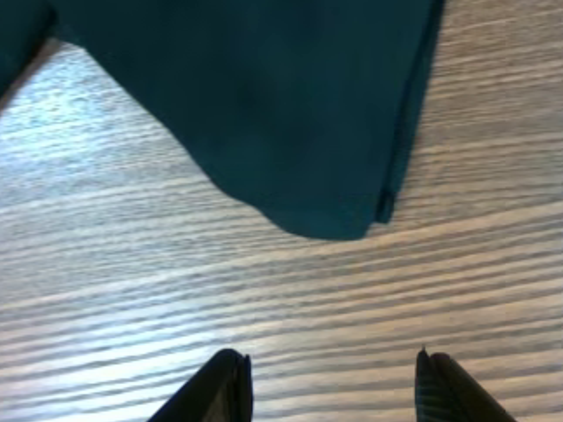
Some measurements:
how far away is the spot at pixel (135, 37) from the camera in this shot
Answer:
181 millimetres
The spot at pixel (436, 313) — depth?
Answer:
190 millimetres
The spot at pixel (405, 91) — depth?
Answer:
169 millimetres
